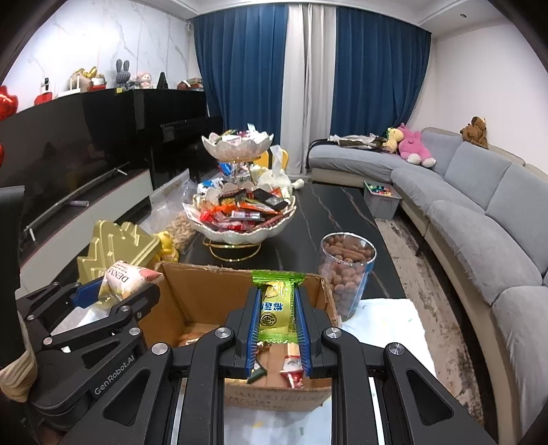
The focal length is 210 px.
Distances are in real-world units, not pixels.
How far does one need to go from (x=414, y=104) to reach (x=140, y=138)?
3.015 m

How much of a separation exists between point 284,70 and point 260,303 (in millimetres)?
2590

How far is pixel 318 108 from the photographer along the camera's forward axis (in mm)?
2136

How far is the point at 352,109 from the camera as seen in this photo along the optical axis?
2.067m

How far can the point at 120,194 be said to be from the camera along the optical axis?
114.7 centimetres

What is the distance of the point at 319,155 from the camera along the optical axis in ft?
5.668

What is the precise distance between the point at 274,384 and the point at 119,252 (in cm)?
34.7

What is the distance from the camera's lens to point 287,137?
2.275m

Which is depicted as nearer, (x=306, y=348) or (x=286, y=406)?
(x=306, y=348)

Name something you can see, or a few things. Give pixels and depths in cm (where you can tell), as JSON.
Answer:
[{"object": "grey sectional sofa", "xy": [480, 205]}, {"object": "green snack bar", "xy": [276, 305], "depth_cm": 10.9}]

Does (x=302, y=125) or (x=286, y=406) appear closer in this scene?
(x=286, y=406)

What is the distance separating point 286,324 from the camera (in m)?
0.107

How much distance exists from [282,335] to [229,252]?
0.449 metres

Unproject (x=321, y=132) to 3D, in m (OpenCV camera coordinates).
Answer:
(0.528, -1.238, 2.295)

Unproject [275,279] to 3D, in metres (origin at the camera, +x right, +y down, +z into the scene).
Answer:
(-0.001, 0.025, 0.121)

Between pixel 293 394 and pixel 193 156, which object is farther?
pixel 193 156

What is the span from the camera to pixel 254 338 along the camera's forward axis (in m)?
0.082

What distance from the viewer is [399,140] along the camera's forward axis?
1.947 metres
